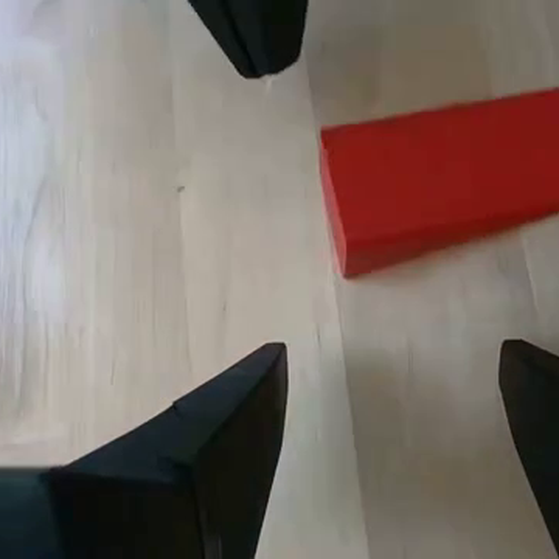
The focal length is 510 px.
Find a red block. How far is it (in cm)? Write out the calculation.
Location: (458, 176)
Endpoints: (445, 107), (474, 237)
Span in pixels = √((474 - 445)² + (237 - 107)²) = 133 px
Actual span ≈ 3.1 cm
Distance from the camera = focal length · actual span / span in pixels = 510 · 3.1 / 133 = 11.9 cm
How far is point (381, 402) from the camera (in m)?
0.123
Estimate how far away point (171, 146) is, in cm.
15.8
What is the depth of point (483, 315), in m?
0.118
